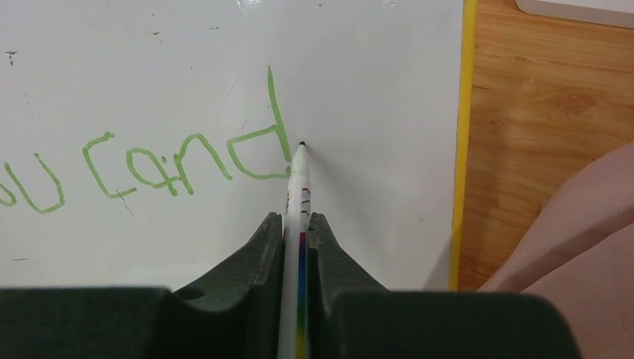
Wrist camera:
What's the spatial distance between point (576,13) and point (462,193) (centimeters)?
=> About 30.3 cm.
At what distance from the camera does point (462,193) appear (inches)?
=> Point (462,193) sits about 8.2 in away.
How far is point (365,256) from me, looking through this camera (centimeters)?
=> 23.5 cm.
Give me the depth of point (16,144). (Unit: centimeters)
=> Maybe 20.0 cm.
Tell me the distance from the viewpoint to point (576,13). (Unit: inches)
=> That's 14.9 in.
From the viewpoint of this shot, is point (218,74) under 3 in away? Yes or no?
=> no
